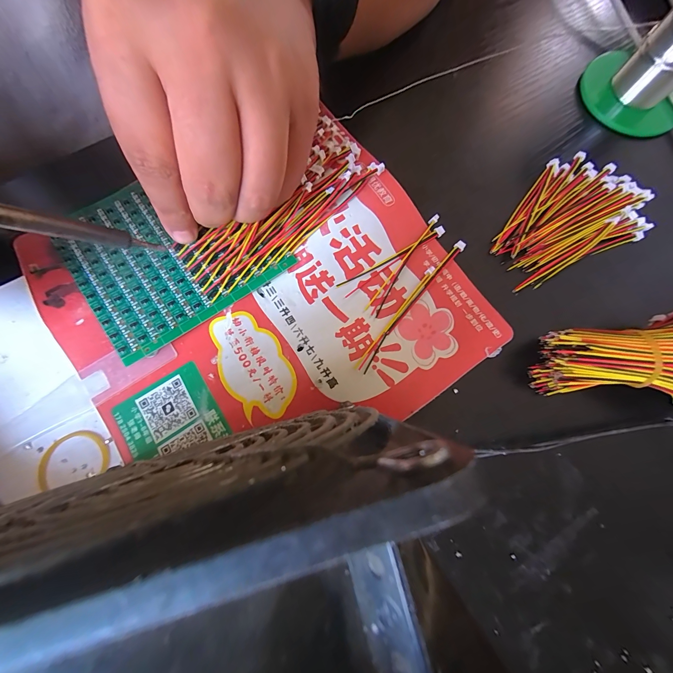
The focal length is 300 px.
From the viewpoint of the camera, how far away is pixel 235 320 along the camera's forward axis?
158mm

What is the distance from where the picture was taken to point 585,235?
0.17 m

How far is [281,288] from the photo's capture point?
0.17 meters

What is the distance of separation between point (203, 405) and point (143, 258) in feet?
0.28

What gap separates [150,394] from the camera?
0.488 ft

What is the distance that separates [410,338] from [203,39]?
0.14m

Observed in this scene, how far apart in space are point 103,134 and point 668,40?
0.36 meters

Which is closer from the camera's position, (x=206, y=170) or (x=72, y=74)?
(x=206, y=170)

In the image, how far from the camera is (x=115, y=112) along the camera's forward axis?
10.6 centimetres

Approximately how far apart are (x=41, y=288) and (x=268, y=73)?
153 mm

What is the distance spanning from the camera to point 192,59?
0.09 metres

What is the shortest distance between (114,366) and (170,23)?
0.14m

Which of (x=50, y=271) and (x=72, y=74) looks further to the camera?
(x=72, y=74)

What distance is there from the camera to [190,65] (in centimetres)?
9.5

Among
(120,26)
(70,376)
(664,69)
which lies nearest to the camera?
(120,26)

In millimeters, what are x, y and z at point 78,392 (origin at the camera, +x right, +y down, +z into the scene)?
(-128, 28, 148)

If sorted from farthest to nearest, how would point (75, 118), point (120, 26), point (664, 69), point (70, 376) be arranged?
point (75, 118)
point (664, 69)
point (70, 376)
point (120, 26)

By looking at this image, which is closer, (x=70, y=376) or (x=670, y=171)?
(x=70, y=376)

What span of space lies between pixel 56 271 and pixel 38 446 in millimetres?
88

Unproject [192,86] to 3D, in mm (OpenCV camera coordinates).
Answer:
(-47, -82, 98)

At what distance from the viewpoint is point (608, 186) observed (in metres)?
0.18

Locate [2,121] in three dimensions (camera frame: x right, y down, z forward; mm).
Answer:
(-203, -131, 181)

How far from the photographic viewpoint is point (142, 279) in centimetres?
15.7
